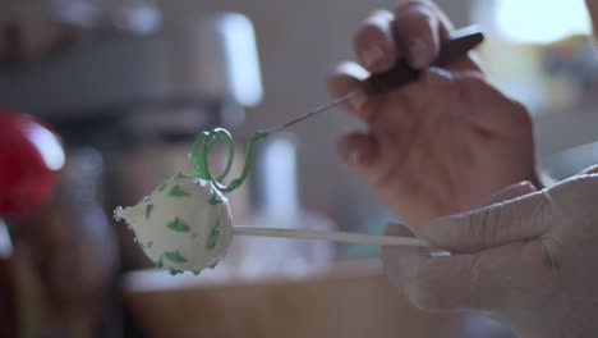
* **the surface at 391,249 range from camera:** 561 mm
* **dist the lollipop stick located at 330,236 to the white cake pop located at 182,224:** 66 mm
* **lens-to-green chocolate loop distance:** 576 mm
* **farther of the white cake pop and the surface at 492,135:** the surface at 492,135
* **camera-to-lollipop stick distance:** 540 mm
